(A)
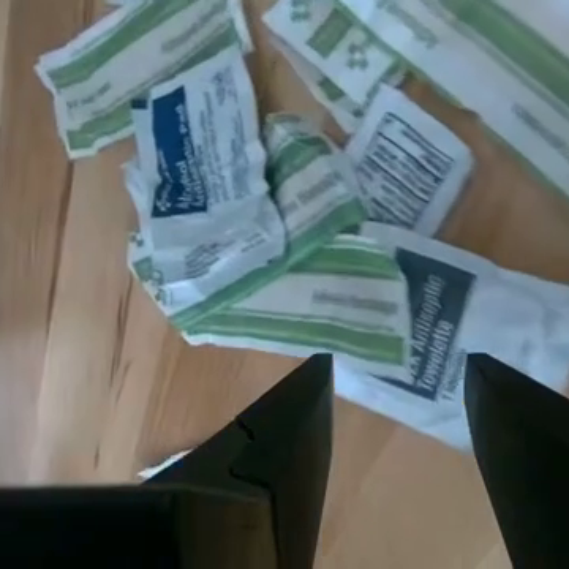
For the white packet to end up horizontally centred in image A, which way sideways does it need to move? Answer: left
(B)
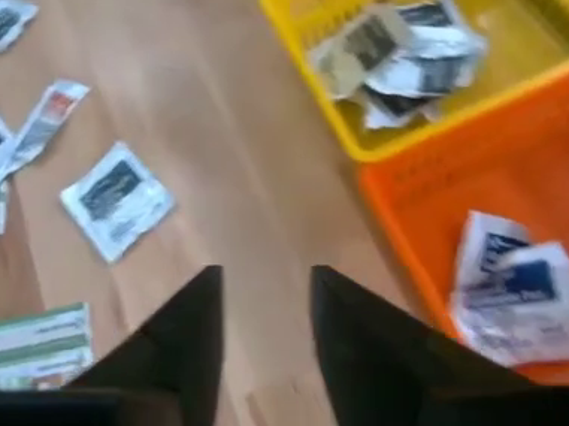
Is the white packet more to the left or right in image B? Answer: left
